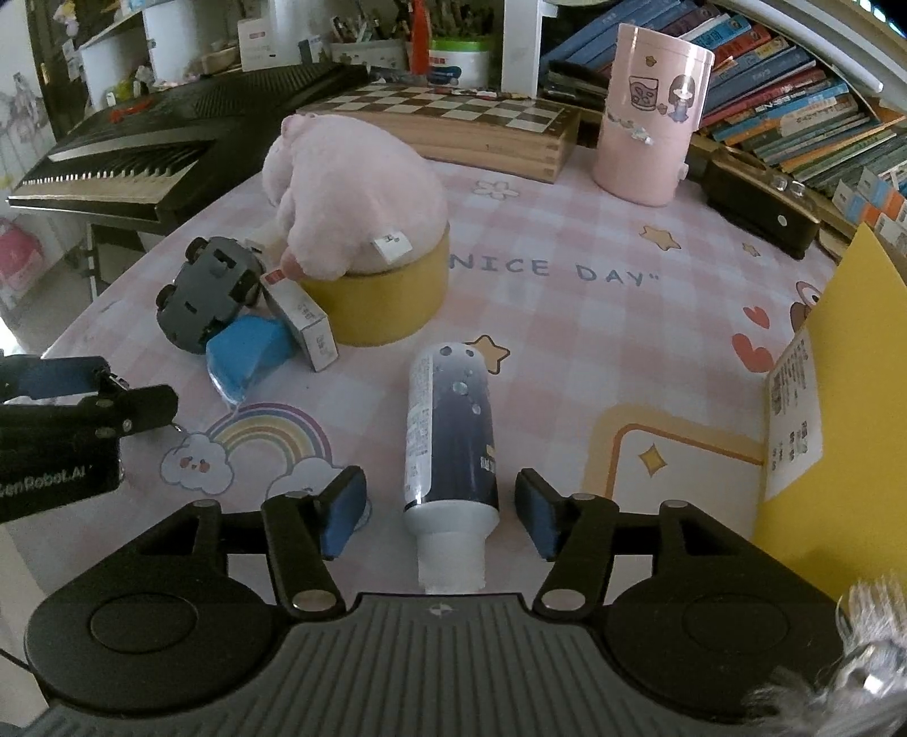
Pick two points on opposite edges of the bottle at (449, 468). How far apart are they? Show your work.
True span ≈ 2.8 cm
Edge pixels: (406, 468), (495, 468)
Span in pixels = 495 - 406 = 89 px
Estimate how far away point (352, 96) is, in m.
0.41
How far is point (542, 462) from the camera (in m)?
0.17
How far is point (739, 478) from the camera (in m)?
0.16
